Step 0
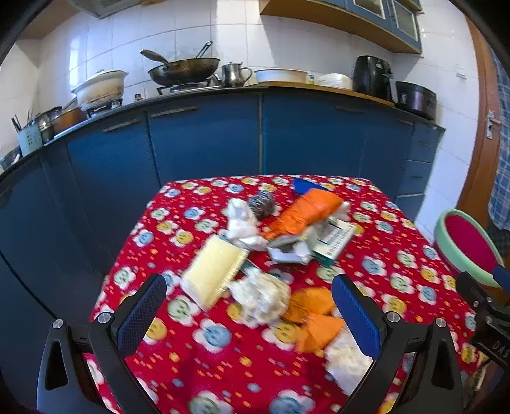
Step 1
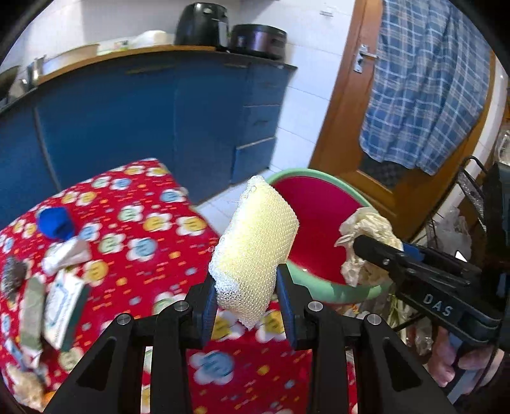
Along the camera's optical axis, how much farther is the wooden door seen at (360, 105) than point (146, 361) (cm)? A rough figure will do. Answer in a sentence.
It's 66 cm deeper.
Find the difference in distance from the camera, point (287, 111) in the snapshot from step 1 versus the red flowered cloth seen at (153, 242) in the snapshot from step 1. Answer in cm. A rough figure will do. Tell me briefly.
Just about 89 cm.
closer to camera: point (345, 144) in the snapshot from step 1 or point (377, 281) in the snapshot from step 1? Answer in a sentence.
Point (377, 281) in the snapshot from step 1 sits closer.
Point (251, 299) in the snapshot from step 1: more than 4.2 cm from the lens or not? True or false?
True.
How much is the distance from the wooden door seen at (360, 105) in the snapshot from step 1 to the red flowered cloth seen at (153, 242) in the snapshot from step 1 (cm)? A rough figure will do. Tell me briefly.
Roughly 110 cm in a straight line.
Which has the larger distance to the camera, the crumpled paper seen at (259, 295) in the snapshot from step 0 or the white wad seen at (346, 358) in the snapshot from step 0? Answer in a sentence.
The more distant is the crumpled paper.
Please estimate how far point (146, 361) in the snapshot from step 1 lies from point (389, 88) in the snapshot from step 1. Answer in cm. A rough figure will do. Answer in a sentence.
I get 121 cm.
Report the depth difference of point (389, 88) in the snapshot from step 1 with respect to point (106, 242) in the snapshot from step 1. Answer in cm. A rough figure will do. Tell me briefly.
42 cm.
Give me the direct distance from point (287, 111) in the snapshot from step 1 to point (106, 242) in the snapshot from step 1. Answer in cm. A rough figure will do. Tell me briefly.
Somewhere around 122 cm.
